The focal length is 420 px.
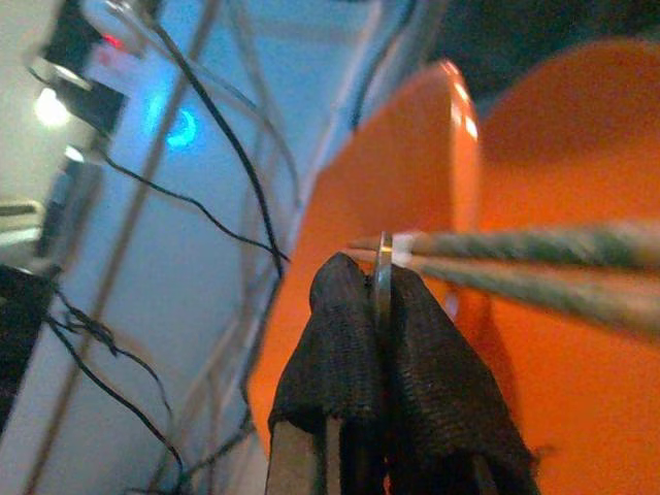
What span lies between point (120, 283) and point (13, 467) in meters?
0.216

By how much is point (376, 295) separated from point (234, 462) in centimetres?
41.4

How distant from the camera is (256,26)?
0.431 meters

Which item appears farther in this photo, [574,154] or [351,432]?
[574,154]

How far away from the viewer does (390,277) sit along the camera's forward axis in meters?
0.083

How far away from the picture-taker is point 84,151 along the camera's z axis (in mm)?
378

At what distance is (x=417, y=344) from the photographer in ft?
0.217

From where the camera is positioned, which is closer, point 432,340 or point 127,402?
point 432,340

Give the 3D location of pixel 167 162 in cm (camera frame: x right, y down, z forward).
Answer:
(-17.2, -9.0, 42.3)

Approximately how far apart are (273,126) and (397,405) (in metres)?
0.427

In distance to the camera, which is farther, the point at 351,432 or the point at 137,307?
the point at 137,307

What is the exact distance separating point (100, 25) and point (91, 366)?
35.1cm

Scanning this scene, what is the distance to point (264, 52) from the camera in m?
0.439

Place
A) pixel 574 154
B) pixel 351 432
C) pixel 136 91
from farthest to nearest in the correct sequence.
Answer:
pixel 136 91, pixel 574 154, pixel 351 432

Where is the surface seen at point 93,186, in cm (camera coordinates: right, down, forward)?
(-23.3, -6.2, 39.7)

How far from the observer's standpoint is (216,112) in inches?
14.20

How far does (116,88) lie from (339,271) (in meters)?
0.466

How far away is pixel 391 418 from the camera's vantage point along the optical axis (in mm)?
63

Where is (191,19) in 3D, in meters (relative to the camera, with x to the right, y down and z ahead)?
(-0.140, -0.224, 0.399)

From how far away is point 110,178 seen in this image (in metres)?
0.402

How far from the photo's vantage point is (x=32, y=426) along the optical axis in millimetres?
420

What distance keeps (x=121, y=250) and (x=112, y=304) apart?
0.058 meters

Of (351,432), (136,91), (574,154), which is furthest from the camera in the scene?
(136,91)
